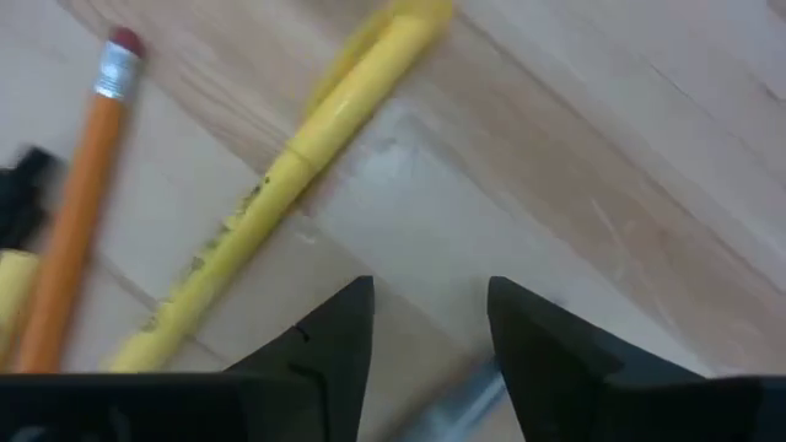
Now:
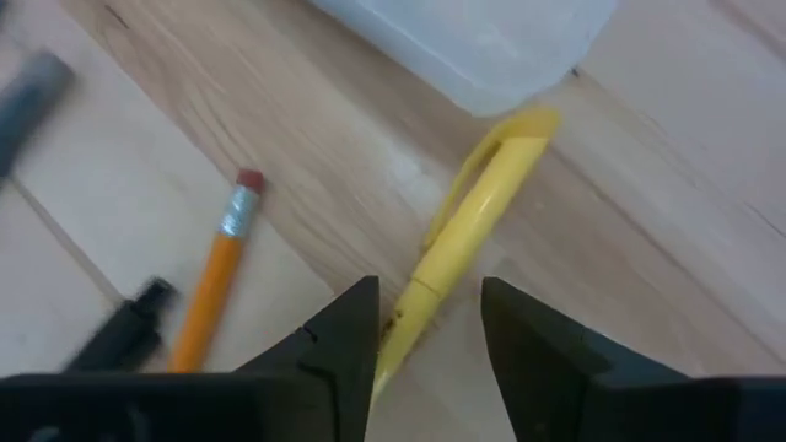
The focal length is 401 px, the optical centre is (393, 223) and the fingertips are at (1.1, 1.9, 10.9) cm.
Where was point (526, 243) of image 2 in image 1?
[428, 99]
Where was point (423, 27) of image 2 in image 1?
out of view
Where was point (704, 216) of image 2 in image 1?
[602, 62]
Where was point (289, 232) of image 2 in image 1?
[178, 95]
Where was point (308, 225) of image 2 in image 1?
[199, 87]
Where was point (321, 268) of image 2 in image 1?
[219, 131]
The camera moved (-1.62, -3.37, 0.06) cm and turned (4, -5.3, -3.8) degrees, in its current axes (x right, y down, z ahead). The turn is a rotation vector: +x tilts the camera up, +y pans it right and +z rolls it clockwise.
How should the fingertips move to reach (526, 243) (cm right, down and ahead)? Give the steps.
Match in image 1: (428, 99)
Lens distortion: small
Without the rotation = (428, 99) rotated by (-4, 5.3, 3.8) degrees = (472, 131)
Disparity in y = 131 - 243 = -112 px
Pixels from centre = 131 - 223 = -92 px
Depth = (focal length * move down - pixels from centre * move ahead) / disparity = (401 * (-3.37) - (-92) * 0.06) / (-112) = (-1351.37 - (-5.52)) / (-112) = -1345.85 / (-112) = 12.0 cm
Right of the camera = (x - centre x) * depth / focal length = (526 - 393) * 12.0 / 401 = 4.0 cm
Down from the camera = (y - centre y) * depth / focal length = (243 - 223) * 12.0 / 401 = 0.6 cm
Offset = (right, down, depth) - fingertips = (4.0, 0.6, 12.0) - (1.1, 1.9, 10.9) = (2.9, -1.3, 1.1) cm
If I closed now, would that point be between the fingertips? maybe
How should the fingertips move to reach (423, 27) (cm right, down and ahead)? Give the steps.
Match in image 1: out of view, so can't triangulate
Estimated depth ≈ 12.2 cm
Right of the camera = (x - centre x) * depth / focal length = (423 - 393) * 12.2 / 401 = 0.9 cm
Down from the camera = (y - centre y) * depth / focal length = (27 - 223) * 12.2 / 401 = -6.0 cm
Offset = (right, down, depth) - fingertips = (0.9, -6.0, 12.2) - (1.1, 1.9, 10.9) = (-0.2, -7.9, 1.3) cm
If I closed now, would that point be between the fingertips? no
